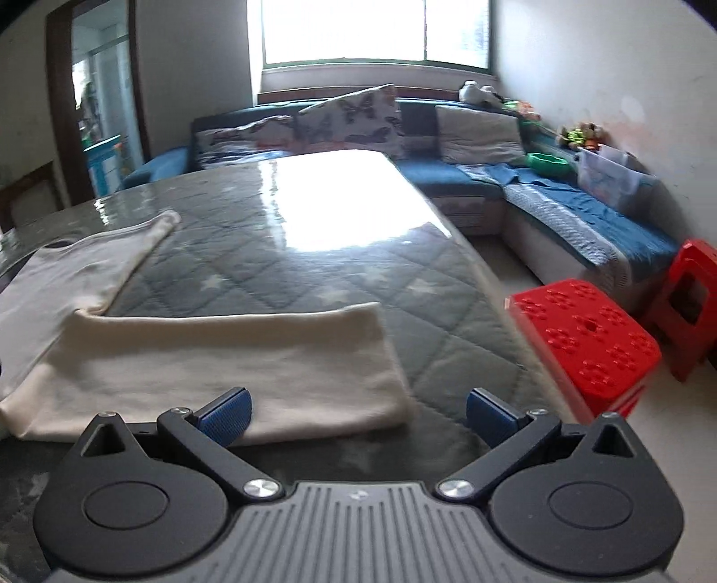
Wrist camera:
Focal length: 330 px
Question: What's the camera depth reading for the spot at pixel (559, 338)? No need to be exact. Write numbers in words.
Answer: Forty-seven centimetres

Question: how far apart the spot at pixel (322, 74) and the spot at pixel (123, 278)
No need to be exact. Write numbers in words.
Answer: Two hundred sixty-one centimetres

Question: Check whether the spot at pixel (419, 448) lies at a greater depth than the spot at pixel (201, 299). (Y/N)
Answer: N

Question: The spot at pixel (201, 299) and the spot at pixel (419, 448): distance? No need to be exact. Write numbers in words.
Answer: Eighteen centimetres

Question: If I'm looking through this camera, how far away is the spot at pixel (123, 278)? No need to be exact. Write numbers in words.
Answer: Twenty-five centimetres

